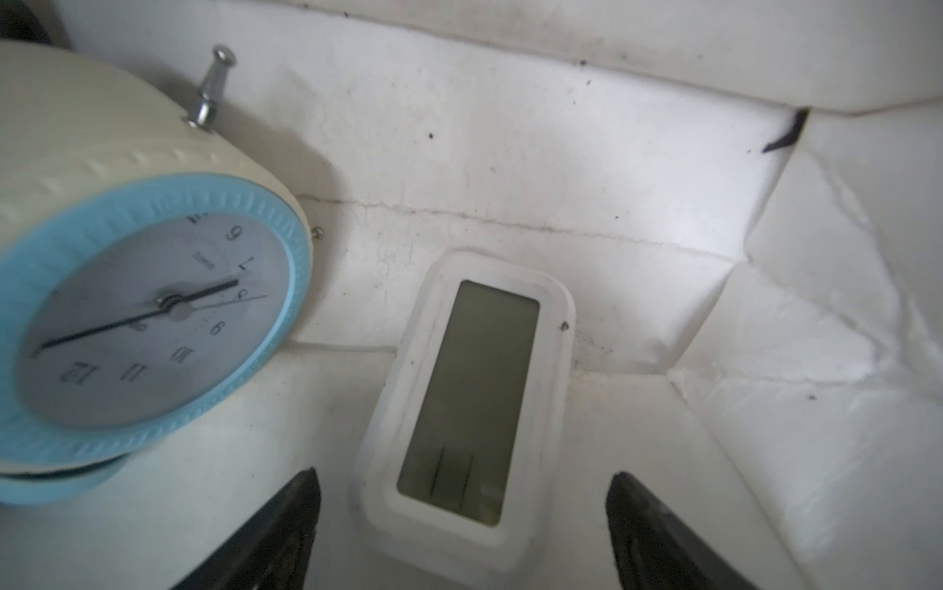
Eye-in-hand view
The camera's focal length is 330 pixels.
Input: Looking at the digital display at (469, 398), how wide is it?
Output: Maybe 2.8 cm.
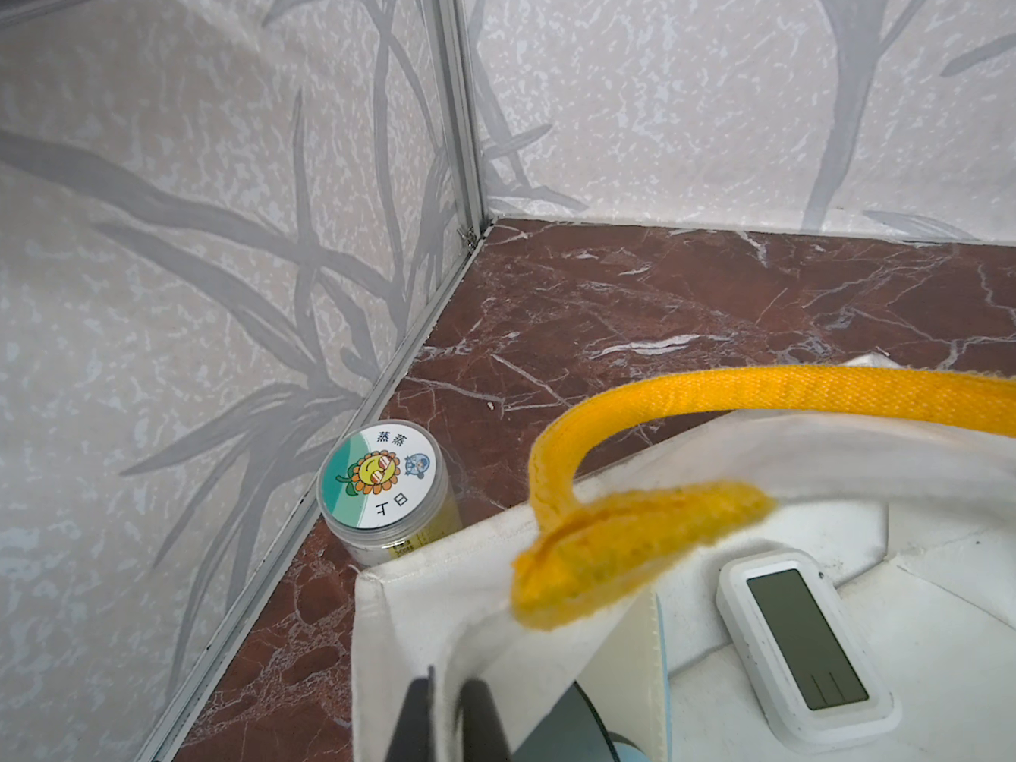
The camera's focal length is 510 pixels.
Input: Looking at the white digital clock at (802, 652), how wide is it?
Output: Maybe 6.2 cm.
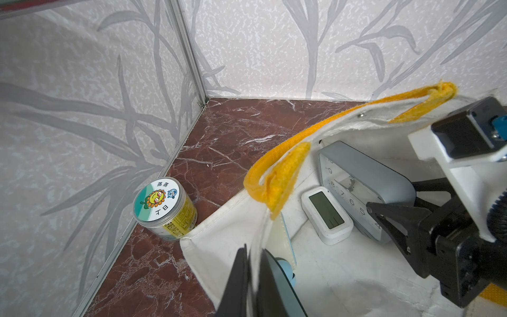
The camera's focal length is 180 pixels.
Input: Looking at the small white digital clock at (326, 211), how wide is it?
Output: Maybe 5.8 cm.
